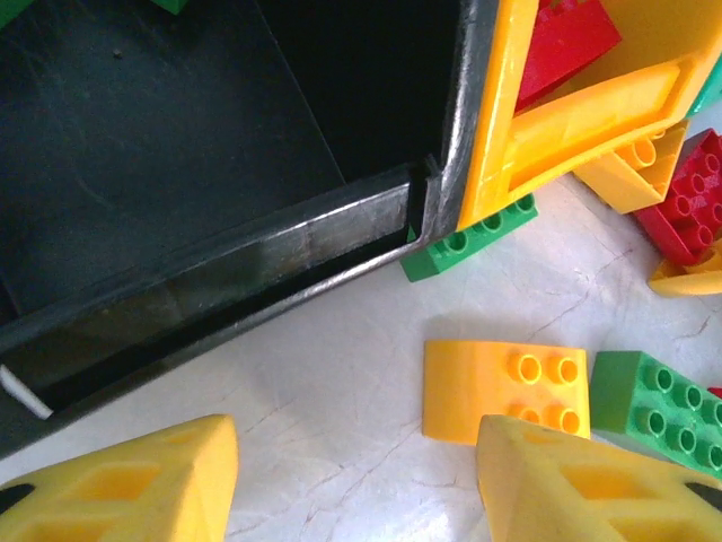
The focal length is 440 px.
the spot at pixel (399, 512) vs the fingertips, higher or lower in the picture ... lower
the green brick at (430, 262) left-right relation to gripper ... right
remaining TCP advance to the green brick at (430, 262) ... 58mm
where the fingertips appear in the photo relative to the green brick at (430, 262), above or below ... below
